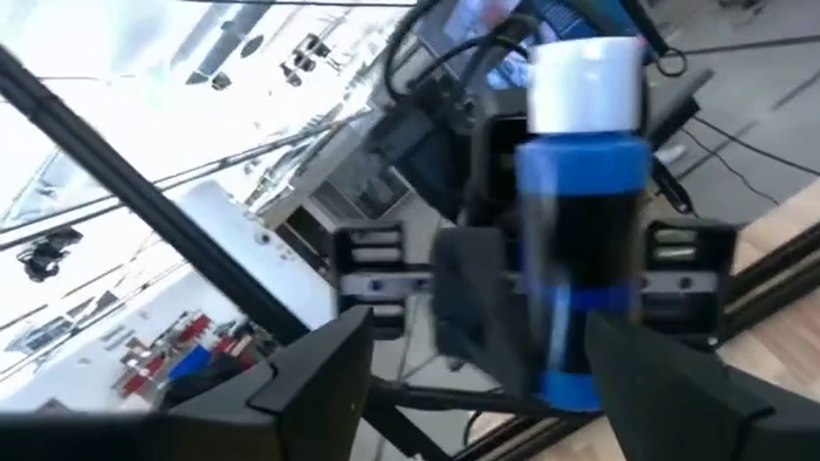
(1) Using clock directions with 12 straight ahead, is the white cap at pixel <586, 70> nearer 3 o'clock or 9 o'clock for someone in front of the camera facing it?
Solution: 9 o'clock
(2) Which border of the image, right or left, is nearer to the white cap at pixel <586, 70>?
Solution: right
